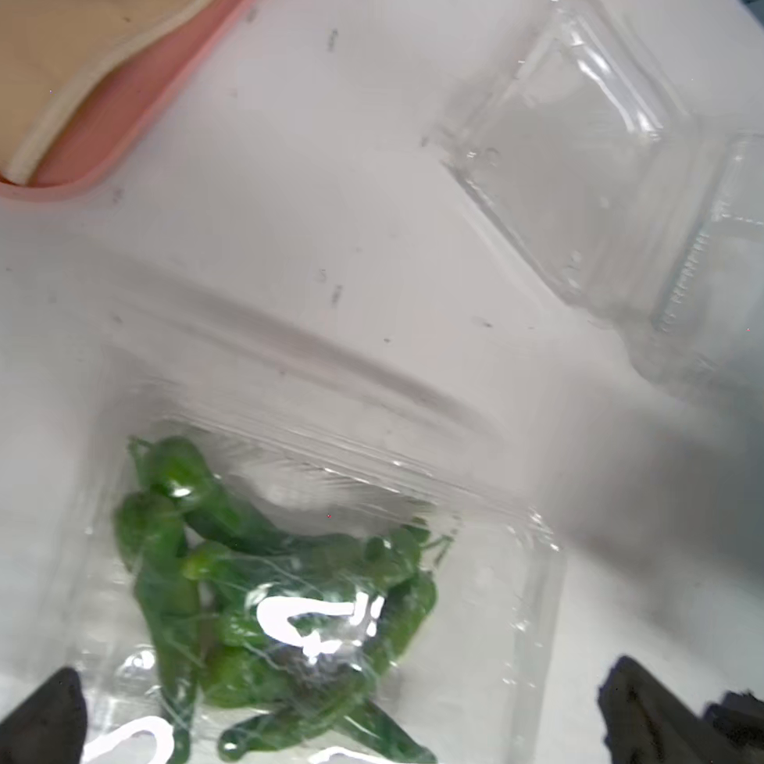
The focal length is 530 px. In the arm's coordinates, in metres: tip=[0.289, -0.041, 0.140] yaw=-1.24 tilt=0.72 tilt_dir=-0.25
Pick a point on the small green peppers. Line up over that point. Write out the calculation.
Small green peppers: pixel (230, 583)
Where the gripper would land: (220, 586)
Gap right in the picture ~ 0.004 m
Gap up in the picture ~ 0.001 m
Picture right, in the arm's axes = (cos(yaw), sin(yaw)) = (cos(-1.24), sin(-1.24)) = (0.325, -0.946)
Picture up, in the arm's axes = (-sin(yaw), cos(yaw)) = (0.946, 0.325)
Move = gap right * picture right + gap up * picture up = 0.004 * (0.325, -0.946) + 0.001 * (0.946, 0.325) = (0.002, -0.003) m
Goal = tip + move = (0.289, -0.041) + (0.002, -0.003) = (0.291, -0.044) m
Distance to move = sqrt(0.002**2 + (-0.003)**2) = 0.004 m
Lined up to begin with (within 0.02 m)? 0.004 < 0.02, so yes
